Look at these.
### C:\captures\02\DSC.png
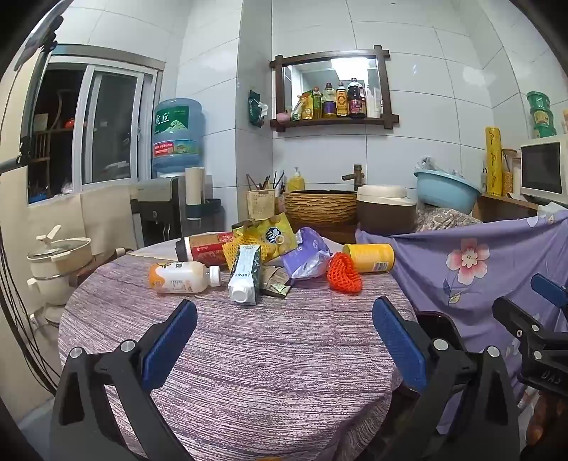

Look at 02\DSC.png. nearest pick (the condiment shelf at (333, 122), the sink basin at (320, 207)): the sink basin
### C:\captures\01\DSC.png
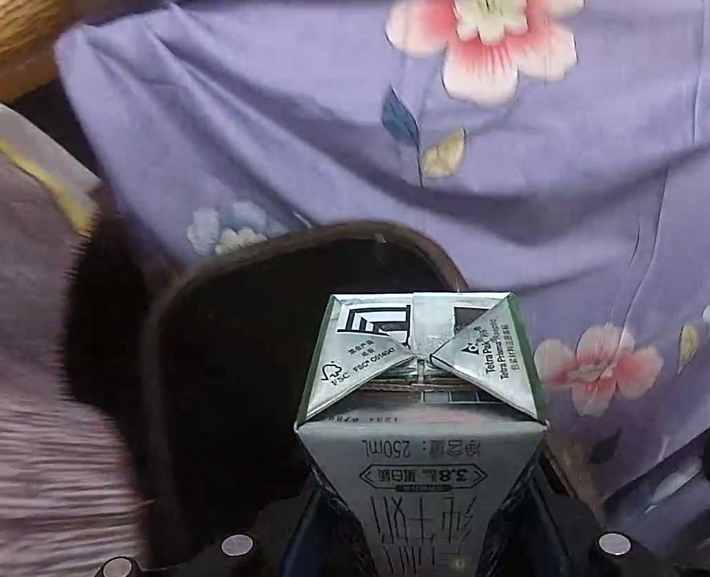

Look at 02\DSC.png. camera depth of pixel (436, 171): 69.7 centimeters
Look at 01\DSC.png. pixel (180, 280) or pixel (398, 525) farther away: pixel (180, 280)
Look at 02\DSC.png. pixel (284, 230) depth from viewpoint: 51.0 centimeters
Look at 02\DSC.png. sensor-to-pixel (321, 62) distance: 104.6 centimeters
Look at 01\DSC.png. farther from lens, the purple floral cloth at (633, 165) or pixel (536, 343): pixel (536, 343)
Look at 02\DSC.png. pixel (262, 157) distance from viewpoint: 121.7 centimeters
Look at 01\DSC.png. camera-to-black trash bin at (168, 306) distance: 26.9 centimeters
